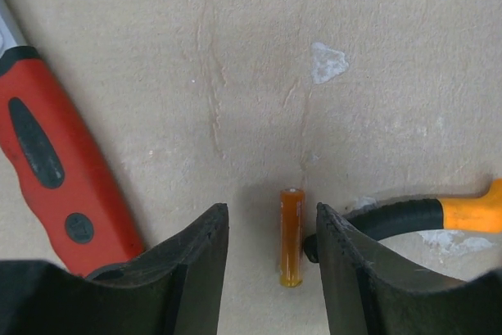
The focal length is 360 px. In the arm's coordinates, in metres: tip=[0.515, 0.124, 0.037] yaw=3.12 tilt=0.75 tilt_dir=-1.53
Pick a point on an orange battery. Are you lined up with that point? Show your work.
Orange battery: pixel (291, 194)
Spot straight below the gripper: (274, 205)
Error right in the picture ≈ 0.008 m
Error up in the picture ≈ 0.006 m
Picture right, in the arm's axes = (cos(yaw), sin(yaw)) = (cos(3.12), sin(3.12)) = (-1.000, 0.022)
Picture up, in the arm's axes = (-sin(yaw), cos(yaw)) = (-0.022, -1.000)
Move = error right × picture right + error up × picture up = 0.008 × (-1.000, 0.022) + 0.006 × (-0.022, -1.000) = (-0.008, -0.006) m
Target = tip + move = (0.515, 0.124) + (-0.008, -0.006) = (0.507, 0.118) m
Length of the move = √((-0.008)² + (-0.006)²) = 0.010 m
Lined up (within 0.02 m)? 0.010 < 0.02, so yes
